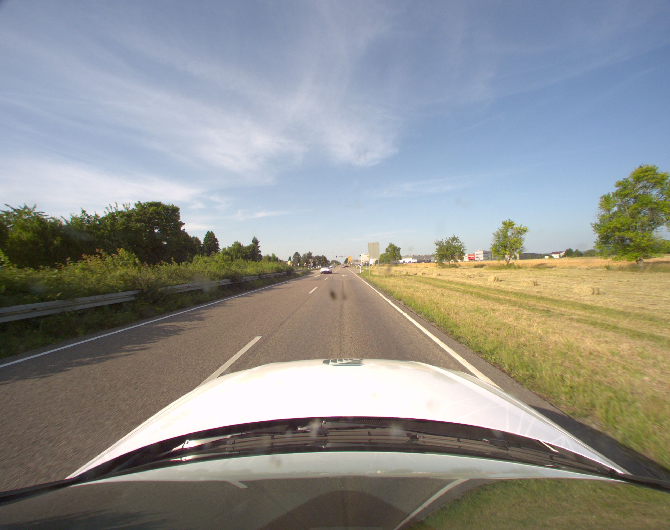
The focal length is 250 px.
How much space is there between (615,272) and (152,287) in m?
34.1

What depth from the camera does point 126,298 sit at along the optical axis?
7.65m

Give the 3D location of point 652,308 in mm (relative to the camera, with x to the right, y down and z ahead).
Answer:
(10275, 1444, 8244)

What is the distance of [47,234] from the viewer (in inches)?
864

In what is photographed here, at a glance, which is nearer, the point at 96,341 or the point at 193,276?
the point at 96,341

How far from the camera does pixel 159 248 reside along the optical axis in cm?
3386

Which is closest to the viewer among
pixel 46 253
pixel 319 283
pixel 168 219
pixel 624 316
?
pixel 624 316

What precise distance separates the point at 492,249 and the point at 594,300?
99.3ft

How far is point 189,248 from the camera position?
37.6 m

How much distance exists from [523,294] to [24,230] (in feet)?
122

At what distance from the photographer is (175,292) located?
968 centimetres

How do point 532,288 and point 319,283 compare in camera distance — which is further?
point 319,283

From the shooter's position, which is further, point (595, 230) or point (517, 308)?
point (595, 230)

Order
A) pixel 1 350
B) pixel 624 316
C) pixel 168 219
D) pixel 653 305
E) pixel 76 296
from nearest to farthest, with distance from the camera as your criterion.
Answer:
1. pixel 1 350
2. pixel 76 296
3. pixel 624 316
4. pixel 653 305
5. pixel 168 219

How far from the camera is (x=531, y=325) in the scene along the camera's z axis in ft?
20.9

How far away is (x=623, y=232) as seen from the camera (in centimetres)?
2114

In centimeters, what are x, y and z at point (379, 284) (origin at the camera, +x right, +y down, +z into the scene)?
(278, 146, 1742)

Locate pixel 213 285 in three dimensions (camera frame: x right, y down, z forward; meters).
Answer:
(-6.27, 1.10, 12.47)

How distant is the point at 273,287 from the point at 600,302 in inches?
646

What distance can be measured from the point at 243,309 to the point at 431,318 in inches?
241

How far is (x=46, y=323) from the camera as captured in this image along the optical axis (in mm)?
5516

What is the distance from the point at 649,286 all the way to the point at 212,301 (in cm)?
2203

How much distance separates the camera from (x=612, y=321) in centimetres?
695
